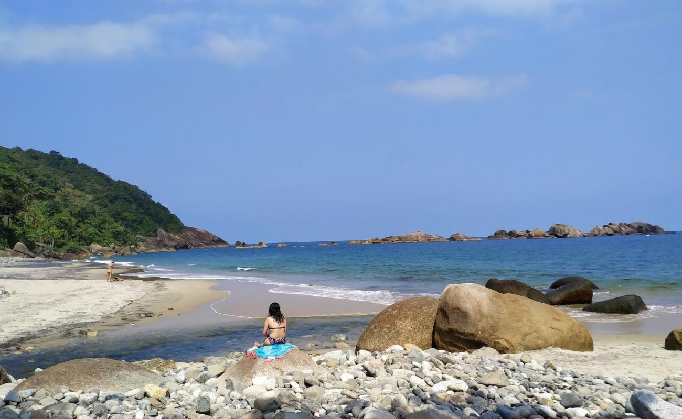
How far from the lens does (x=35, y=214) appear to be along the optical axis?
2906 inches

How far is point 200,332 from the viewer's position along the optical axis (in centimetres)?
1375

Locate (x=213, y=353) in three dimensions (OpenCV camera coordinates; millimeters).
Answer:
(-2942, 3317, 11062)

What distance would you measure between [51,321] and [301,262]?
43.8m

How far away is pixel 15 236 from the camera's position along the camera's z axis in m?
65.2

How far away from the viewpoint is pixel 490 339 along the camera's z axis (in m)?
9.85

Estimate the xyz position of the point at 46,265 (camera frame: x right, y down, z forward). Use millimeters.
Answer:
(-26430, 5060, 43094)

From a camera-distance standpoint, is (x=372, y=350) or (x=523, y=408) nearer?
(x=523, y=408)

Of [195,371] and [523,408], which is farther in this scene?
[195,371]

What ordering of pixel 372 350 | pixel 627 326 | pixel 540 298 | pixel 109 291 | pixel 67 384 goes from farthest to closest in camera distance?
pixel 109 291
pixel 540 298
pixel 627 326
pixel 372 350
pixel 67 384

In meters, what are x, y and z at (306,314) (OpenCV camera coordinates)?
(-1.23, 3.71, 16.95)

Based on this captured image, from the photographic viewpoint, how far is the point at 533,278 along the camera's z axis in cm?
3016

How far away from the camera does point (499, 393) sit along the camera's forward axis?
6496 millimetres

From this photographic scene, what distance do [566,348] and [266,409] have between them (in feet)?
23.1

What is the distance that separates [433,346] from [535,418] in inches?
199

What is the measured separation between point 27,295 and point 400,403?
18.5 meters

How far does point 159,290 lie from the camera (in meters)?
24.5

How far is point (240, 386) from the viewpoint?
22.1 feet

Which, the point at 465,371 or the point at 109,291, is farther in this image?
the point at 109,291

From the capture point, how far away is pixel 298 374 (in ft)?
22.9

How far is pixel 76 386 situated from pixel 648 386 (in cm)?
819

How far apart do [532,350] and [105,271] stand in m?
37.3

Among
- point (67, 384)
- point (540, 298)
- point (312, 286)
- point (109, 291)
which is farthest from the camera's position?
point (312, 286)
